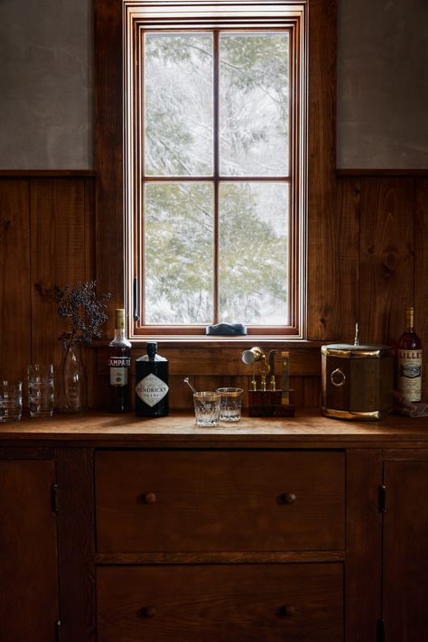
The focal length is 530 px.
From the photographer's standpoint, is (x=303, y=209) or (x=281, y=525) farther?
(x=303, y=209)

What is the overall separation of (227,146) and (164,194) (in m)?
0.34

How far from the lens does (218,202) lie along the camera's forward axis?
90.1 inches

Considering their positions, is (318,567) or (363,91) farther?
(363,91)

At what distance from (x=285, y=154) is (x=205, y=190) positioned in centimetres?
38

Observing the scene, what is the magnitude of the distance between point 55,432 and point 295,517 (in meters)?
0.83

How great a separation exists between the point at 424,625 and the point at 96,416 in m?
1.33

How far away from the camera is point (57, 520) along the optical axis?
1745mm

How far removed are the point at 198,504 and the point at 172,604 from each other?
1.12 ft

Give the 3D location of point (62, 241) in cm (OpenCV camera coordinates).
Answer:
(-62, -33, 217)

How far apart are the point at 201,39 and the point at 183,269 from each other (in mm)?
990

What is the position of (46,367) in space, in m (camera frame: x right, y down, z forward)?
(-0.64, 0.18, 2.02)

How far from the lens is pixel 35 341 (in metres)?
2.17

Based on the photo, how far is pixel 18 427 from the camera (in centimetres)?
181

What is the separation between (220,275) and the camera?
2.30m

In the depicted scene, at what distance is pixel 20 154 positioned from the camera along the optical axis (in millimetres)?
2139

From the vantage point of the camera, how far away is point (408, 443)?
5.61 feet

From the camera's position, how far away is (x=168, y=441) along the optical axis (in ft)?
5.62

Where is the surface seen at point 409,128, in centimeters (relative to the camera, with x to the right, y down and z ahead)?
(78, -77, 212)

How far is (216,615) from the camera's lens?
1.72m
